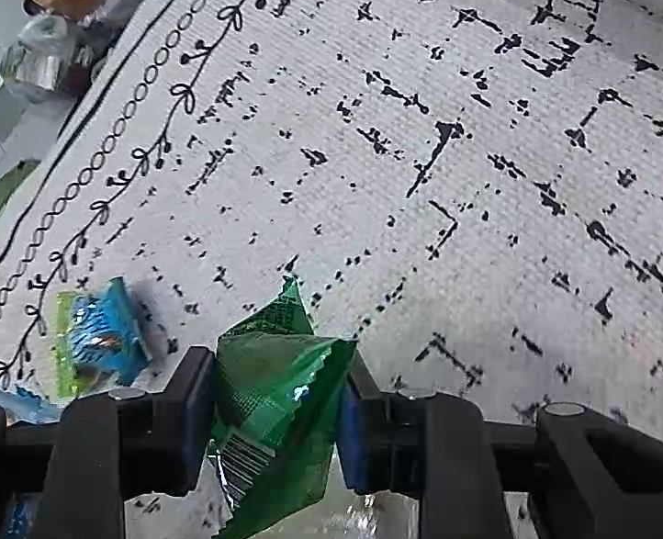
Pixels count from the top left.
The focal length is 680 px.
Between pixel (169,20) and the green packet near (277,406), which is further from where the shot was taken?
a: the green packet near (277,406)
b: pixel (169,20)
b
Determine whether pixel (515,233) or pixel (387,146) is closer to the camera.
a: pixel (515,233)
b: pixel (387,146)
a
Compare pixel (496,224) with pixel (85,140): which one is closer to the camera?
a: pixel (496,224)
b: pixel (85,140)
a
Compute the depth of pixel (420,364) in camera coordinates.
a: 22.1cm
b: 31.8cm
a
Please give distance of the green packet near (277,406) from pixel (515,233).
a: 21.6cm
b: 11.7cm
b
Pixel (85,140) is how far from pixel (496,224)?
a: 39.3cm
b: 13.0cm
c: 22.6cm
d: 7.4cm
c
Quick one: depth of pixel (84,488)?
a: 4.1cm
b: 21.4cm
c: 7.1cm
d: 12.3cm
c
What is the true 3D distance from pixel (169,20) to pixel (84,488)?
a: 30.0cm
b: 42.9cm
a
